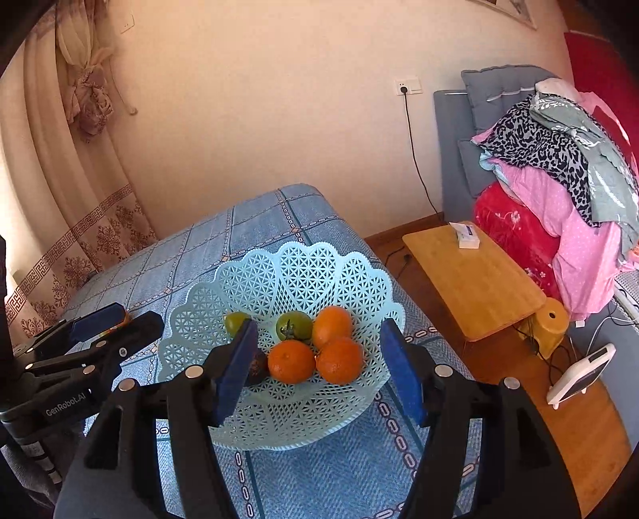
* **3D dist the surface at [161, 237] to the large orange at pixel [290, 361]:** 133.0 cm
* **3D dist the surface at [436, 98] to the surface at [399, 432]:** 151.0 cm
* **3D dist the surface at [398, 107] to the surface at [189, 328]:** 135.6 cm
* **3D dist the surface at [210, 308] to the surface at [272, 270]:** 8.3 cm
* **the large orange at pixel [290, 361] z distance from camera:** 17.9 cm
